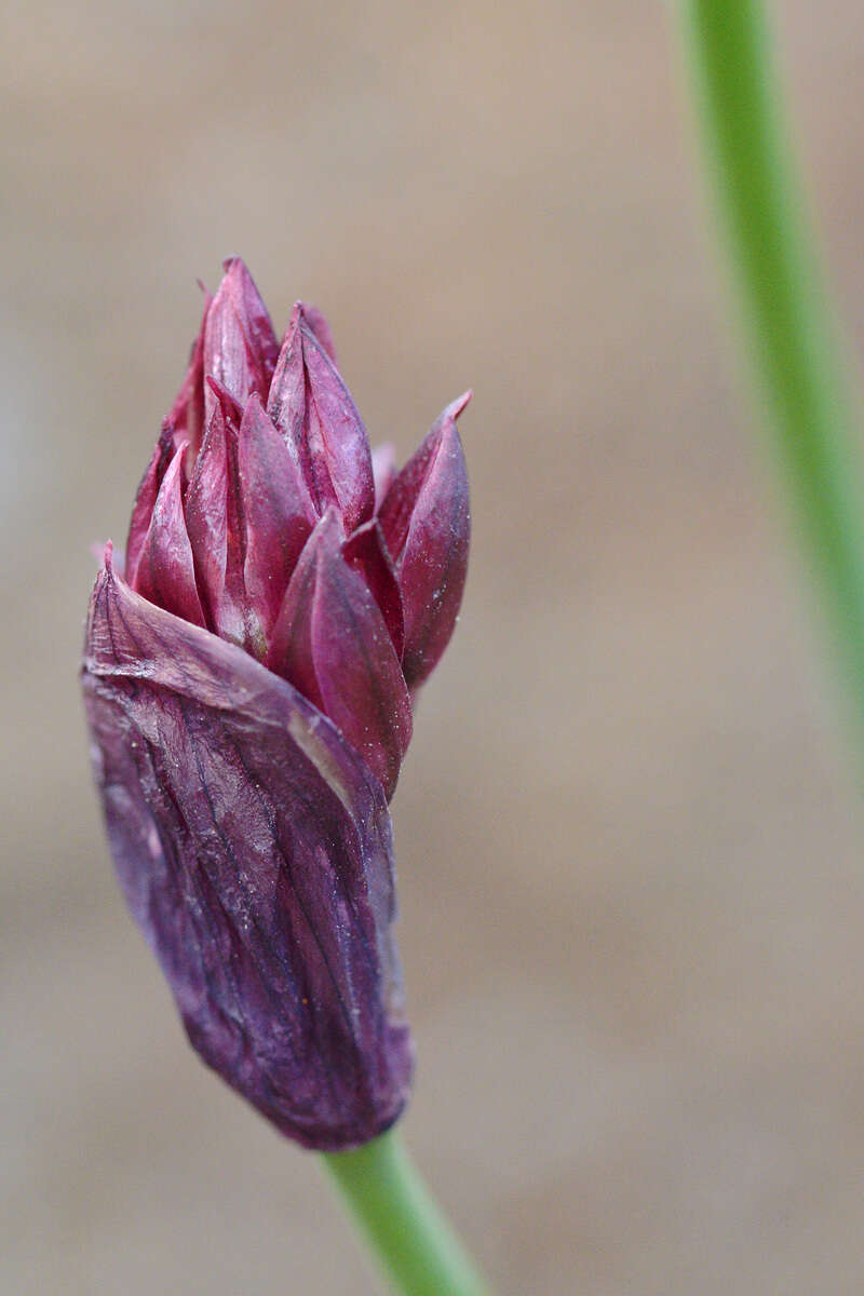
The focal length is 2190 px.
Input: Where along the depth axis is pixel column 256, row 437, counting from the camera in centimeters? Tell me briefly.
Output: Maybe 5.1 cm.
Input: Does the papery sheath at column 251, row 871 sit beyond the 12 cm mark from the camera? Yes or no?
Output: no
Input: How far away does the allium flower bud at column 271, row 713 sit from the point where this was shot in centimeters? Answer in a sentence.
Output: It's 5.2 cm away.
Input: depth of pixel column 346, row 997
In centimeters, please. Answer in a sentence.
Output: Pixel column 346, row 997 sits about 5.7 cm away.
